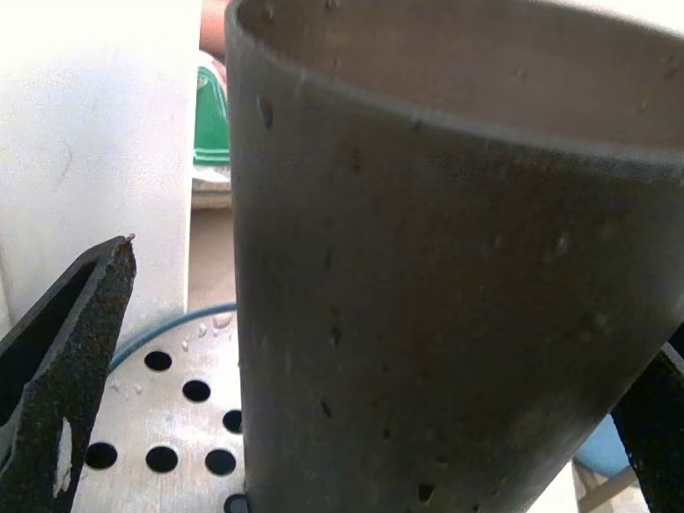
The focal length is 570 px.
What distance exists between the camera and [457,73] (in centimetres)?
12.0

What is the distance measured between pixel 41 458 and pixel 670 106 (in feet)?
0.378

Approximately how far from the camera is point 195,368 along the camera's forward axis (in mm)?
172

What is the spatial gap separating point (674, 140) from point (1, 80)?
0.110 metres

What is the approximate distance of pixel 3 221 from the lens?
97 millimetres

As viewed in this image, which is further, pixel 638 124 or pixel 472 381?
pixel 638 124

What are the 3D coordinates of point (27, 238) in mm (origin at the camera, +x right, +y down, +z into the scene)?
(-60, -4, 105)

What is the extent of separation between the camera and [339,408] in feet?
0.268

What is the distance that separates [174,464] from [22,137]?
3.62 inches

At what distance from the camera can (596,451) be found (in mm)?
772

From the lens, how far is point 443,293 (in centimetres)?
6.4

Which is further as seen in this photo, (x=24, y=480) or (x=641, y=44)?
(x=641, y=44)

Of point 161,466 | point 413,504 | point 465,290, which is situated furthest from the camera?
point 161,466

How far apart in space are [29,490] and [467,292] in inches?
2.48

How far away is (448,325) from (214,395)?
117 millimetres

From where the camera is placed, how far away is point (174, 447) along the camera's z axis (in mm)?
148

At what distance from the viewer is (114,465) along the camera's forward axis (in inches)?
5.54

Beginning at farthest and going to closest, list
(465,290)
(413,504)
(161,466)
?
1. (161,466)
2. (413,504)
3. (465,290)

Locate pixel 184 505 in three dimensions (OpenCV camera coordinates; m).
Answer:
(-0.039, 0.061, 0.135)

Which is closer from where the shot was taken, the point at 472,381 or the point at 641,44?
the point at 472,381

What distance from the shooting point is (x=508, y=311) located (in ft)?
0.214

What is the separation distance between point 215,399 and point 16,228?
0.273 feet

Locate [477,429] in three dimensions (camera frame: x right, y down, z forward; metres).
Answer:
(0.018, 0.024, 0.079)
